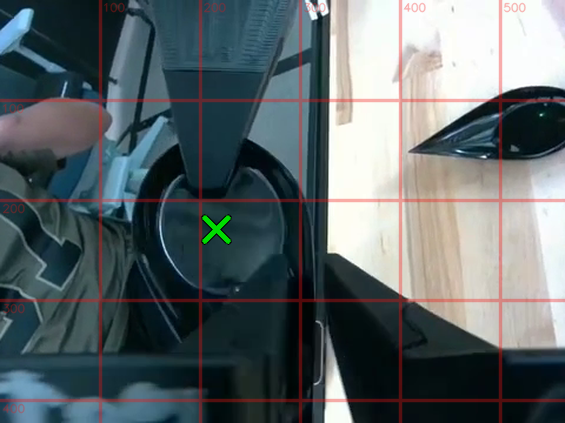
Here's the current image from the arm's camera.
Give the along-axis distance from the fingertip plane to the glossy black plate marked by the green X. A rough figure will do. Roughly 27 millimetres.
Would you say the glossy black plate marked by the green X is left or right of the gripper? Left.
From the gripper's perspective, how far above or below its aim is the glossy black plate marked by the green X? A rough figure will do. Up 2 millimetres.
